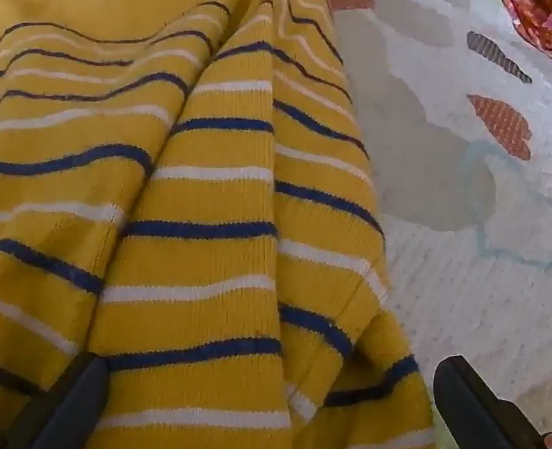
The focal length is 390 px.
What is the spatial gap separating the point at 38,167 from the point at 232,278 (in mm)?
86

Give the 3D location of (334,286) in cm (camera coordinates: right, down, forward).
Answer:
(1.6, 1.7, 10.7)

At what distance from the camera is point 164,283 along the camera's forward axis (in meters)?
0.100

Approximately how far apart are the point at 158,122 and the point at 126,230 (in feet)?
0.140

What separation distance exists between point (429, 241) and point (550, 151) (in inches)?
6.40

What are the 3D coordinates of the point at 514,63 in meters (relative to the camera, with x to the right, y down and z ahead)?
(0.226, -0.155, 0.300)

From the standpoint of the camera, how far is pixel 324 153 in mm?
138

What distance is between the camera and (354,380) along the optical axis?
0.353 ft

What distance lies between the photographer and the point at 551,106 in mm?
269

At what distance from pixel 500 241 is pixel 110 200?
16.4cm

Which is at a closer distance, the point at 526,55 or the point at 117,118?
the point at 117,118

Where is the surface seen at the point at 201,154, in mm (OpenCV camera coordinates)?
(-23, -22, 121)

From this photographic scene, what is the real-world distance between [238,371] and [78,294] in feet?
0.160

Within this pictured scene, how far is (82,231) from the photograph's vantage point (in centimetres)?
10.4

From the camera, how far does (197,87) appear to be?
14.1 centimetres

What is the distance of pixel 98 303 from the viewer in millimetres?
98

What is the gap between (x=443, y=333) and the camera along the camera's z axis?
12.8 cm

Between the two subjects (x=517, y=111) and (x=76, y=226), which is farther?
(x=517, y=111)

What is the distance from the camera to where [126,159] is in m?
0.117

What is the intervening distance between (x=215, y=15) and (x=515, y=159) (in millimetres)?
194

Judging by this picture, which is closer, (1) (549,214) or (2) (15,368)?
(2) (15,368)

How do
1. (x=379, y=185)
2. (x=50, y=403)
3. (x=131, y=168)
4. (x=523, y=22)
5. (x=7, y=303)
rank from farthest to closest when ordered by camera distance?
(x=523, y=22)
(x=379, y=185)
(x=131, y=168)
(x=7, y=303)
(x=50, y=403)

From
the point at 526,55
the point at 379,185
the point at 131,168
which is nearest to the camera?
the point at 131,168
